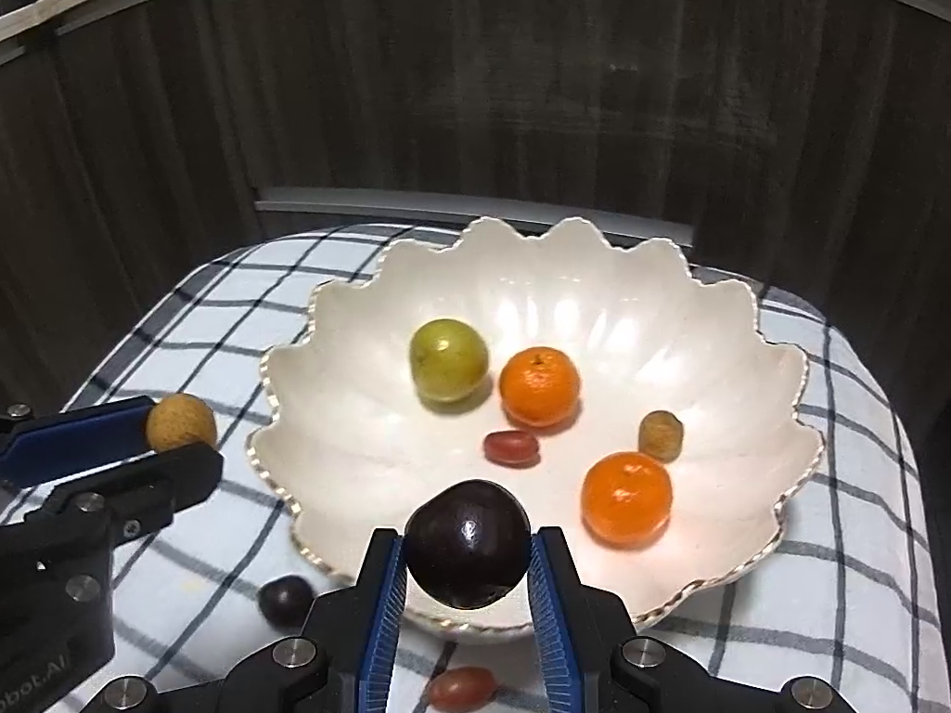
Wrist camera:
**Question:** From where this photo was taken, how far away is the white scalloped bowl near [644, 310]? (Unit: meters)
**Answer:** roughly 0.357 meters

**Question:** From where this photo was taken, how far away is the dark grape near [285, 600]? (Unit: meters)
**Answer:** roughly 0.244 meters

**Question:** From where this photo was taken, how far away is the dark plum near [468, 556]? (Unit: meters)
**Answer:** roughly 0.111 meters

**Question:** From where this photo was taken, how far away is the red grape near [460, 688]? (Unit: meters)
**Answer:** roughly 0.217 meters

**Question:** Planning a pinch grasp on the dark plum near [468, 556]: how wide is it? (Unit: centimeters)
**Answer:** roughly 2.7 centimeters

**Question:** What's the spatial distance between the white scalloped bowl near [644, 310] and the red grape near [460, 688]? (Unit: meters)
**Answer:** roughly 0.254 meters

